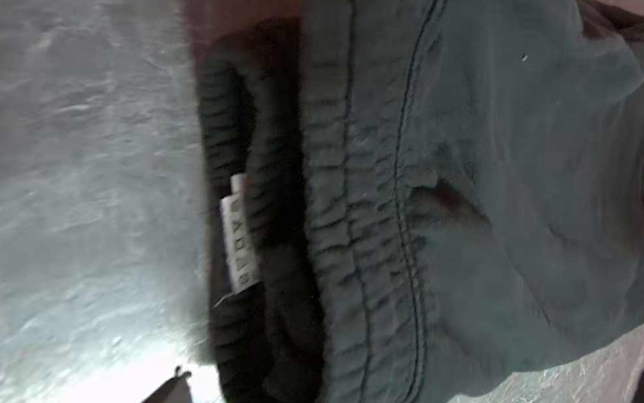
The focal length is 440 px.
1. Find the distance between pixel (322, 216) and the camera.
Approx. 14.1 cm
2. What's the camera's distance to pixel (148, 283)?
Approx. 18.0 cm
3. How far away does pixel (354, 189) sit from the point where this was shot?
Approx. 14.3 cm
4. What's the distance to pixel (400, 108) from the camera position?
Approx. 14.9 cm
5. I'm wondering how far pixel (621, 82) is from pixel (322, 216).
Approx. 24.8 cm
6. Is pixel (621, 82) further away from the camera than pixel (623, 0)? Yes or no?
No
